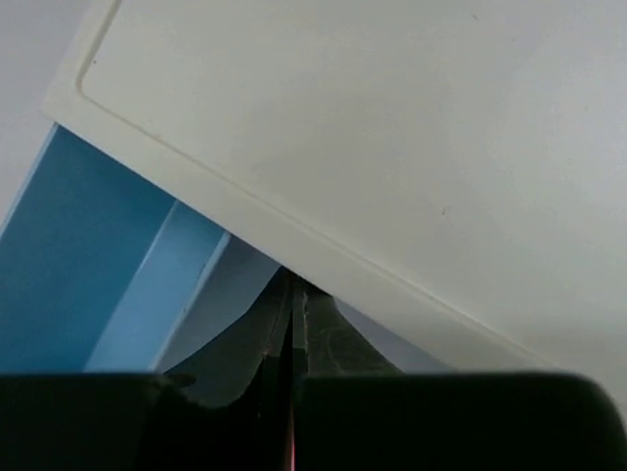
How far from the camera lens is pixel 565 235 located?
10.2cm

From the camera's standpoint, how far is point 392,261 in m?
0.11

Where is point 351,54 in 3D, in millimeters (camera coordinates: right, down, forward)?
(9, -42, 123)

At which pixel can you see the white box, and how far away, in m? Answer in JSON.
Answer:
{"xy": [456, 78], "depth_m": 0.113}

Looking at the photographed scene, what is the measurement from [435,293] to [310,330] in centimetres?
2.8

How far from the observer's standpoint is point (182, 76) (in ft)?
0.46

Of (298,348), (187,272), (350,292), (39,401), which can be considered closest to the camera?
(39,401)

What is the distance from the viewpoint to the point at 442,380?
0.111 feet

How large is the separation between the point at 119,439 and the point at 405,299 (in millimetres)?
85

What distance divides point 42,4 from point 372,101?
0.39 m

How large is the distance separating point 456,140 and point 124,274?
0.579 feet

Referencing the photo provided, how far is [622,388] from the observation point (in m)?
0.10

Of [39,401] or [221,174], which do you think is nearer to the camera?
[39,401]

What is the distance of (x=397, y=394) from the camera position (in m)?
0.03

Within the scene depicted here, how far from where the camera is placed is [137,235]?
23.8 cm

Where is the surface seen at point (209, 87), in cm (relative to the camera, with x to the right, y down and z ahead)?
(-2.6, -3.7, 13.7)

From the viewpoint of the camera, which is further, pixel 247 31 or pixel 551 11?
pixel 247 31

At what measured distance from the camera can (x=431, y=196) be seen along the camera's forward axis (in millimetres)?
112
